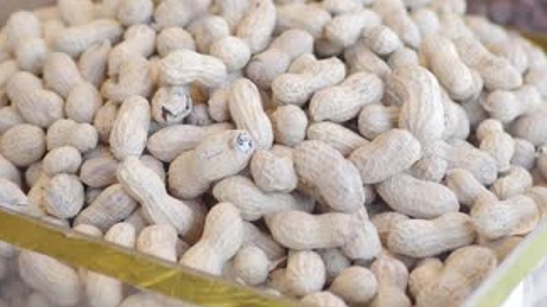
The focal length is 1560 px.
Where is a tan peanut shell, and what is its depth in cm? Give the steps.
Pixel: (257, 198)
Edges: (213, 189), (311, 208)
Apparent size = sqrt((311 - 213)^2 + (208 - 189)^2) = 100 px
Physical size ≈ 3.7 cm
Depth = focal length * physical size / apparent size = 1560 * 3.7 / 100 = 57.7 cm
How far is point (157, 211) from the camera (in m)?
0.574
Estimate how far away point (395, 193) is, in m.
0.593
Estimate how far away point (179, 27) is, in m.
0.672
